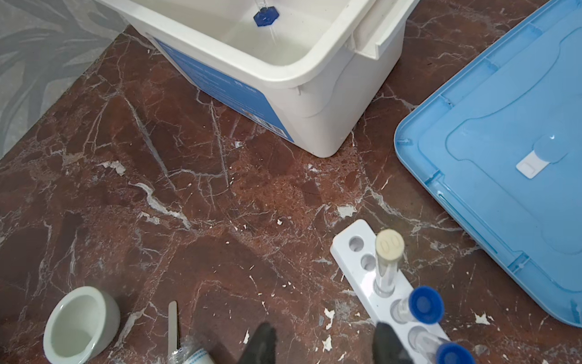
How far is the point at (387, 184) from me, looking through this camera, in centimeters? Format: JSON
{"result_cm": 33.9}
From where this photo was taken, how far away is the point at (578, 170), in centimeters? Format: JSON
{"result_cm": 27.9}
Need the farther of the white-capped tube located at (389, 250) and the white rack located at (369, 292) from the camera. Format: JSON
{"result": "white rack"}
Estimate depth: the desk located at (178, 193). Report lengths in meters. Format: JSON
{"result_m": 0.420}
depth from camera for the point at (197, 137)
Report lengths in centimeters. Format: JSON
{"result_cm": 44.8}
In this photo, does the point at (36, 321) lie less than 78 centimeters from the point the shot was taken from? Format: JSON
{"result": true}
